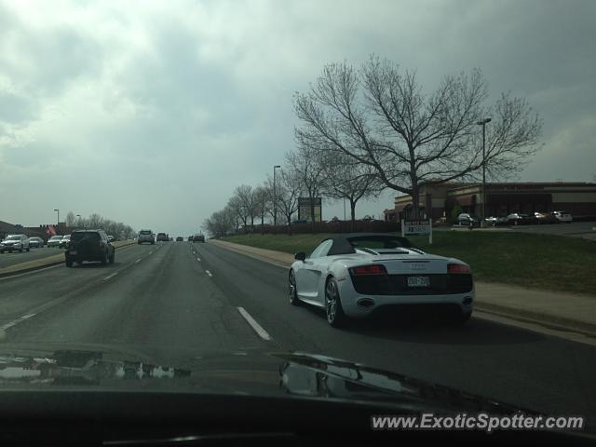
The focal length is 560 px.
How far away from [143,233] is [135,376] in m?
73.1

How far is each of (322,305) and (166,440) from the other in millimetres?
7269

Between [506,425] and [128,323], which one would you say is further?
[128,323]

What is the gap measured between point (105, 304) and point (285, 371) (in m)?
9.54

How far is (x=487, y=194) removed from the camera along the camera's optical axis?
247 ft

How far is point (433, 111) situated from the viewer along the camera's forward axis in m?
27.8

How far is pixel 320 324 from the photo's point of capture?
30.7 ft

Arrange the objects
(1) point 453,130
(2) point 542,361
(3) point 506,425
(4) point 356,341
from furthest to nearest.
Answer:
(1) point 453,130
(4) point 356,341
(2) point 542,361
(3) point 506,425

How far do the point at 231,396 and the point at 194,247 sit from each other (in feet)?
200

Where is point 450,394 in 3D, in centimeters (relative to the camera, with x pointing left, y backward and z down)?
(-94, -346, 106)

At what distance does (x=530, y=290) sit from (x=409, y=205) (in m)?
13.4

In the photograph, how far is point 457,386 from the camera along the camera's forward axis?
5.44 metres

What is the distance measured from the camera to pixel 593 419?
14.3 feet

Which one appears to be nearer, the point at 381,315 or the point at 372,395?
the point at 372,395

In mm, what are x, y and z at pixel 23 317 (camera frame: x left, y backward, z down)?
(5092, -10367, 1738)

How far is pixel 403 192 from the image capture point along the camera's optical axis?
29.3 m

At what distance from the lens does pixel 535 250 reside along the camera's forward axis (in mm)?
20594

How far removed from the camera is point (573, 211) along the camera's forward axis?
75.5 meters

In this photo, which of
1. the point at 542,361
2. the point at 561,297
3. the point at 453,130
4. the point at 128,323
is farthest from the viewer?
the point at 453,130

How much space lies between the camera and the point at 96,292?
1485cm

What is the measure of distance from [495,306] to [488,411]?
27.5 feet

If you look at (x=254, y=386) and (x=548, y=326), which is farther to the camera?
(x=548, y=326)

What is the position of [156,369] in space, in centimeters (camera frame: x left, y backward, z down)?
(93, -370, 97)
